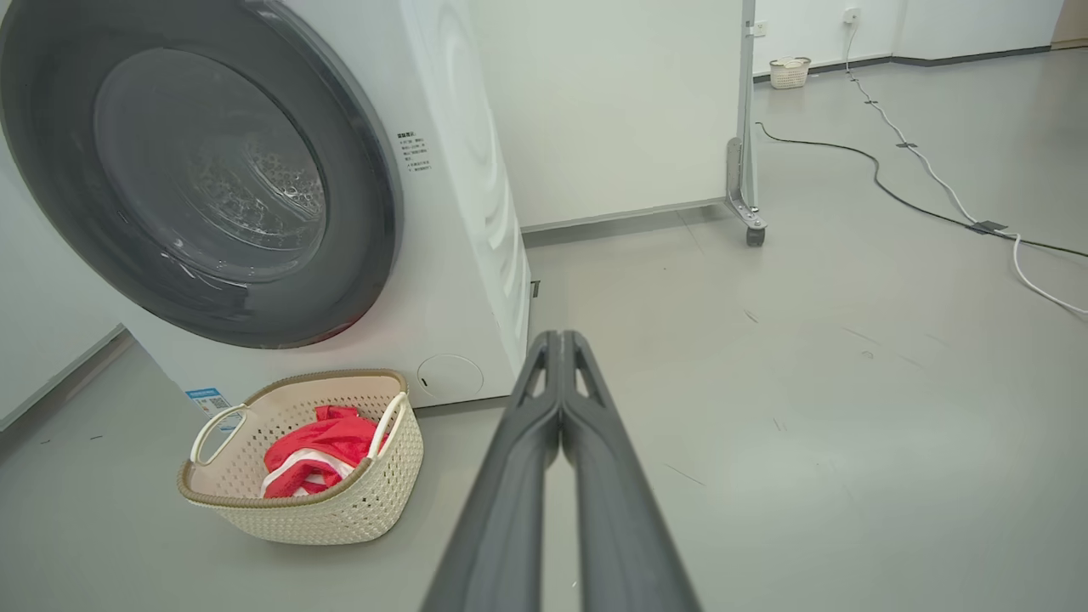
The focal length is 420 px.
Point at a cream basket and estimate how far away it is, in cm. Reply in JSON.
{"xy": [345, 515], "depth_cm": 46.7}
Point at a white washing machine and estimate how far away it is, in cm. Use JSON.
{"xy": [255, 141], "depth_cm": 45.6}
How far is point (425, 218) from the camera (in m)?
0.491
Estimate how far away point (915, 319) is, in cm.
66.7
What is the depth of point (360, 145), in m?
0.404
